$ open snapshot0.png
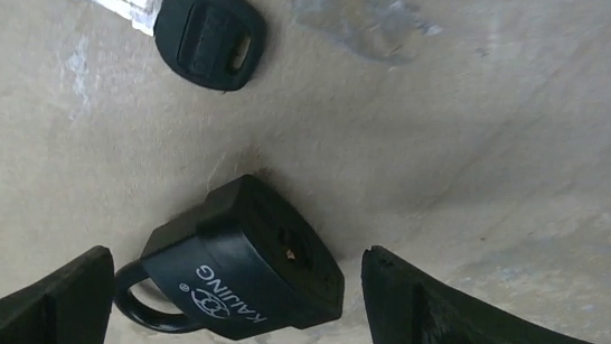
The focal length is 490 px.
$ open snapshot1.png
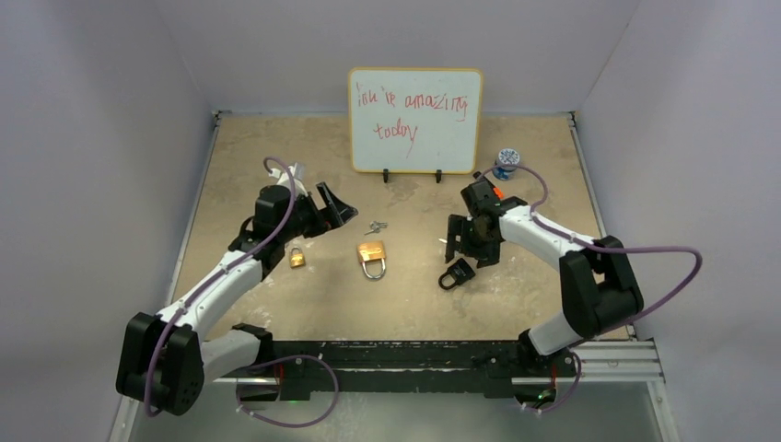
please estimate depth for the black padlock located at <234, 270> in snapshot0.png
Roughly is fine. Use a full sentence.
In camera coordinates, the black padlock located at <234, 270> in snapshot0.png has a depth of 149 millimetres.
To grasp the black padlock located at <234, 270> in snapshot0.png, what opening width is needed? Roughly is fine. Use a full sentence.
The black padlock located at <234, 270> in snapshot0.png is roughly 49 millimetres across.
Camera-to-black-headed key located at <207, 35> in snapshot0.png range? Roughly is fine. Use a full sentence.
The black-headed key located at <207, 35> in snapshot0.png has a depth from the camera of 127 millimetres.
